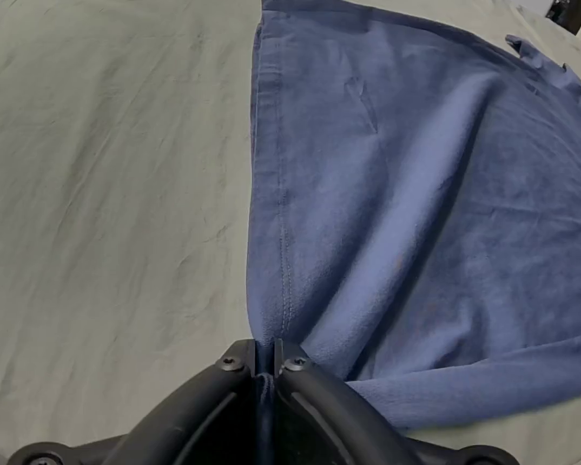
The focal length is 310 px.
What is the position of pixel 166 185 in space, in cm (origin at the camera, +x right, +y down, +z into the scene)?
(-8.0, -3.0, 18.8)

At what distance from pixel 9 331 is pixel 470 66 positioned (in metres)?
0.52

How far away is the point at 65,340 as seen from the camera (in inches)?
5.34

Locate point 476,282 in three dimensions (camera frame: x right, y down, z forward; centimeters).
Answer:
(12.7, 3.6, 18.7)

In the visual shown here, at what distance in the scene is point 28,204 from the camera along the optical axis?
16.6 centimetres

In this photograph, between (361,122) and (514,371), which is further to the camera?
(361,122)

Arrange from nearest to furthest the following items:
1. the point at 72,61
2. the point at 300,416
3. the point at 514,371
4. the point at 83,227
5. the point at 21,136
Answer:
1. the point at 300,416
2. the point at 514,371
3. the point at 83,227
4. the point at 21,136
5. the point at 72,61

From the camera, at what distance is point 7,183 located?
0.559ft

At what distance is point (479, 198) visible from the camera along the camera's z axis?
21.9 centimetres

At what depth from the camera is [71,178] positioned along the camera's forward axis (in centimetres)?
18.0

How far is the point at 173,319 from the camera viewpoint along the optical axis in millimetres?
153

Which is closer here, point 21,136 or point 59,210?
point 59,210

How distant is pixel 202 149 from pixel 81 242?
4.07 inches

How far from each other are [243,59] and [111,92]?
128 millimetres

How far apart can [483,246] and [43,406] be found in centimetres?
30.3

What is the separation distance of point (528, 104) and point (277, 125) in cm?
35.5

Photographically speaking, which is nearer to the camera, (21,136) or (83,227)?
(83,227)

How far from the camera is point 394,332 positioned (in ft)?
0.52

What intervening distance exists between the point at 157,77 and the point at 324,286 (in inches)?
9.05

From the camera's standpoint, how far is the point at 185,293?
16.0 centimetres

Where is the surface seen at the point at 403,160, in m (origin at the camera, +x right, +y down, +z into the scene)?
(0.087, -0.053, 0.221)

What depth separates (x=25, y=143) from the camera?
0.619 feet

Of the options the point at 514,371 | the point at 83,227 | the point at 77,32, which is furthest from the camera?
the point at 77,32
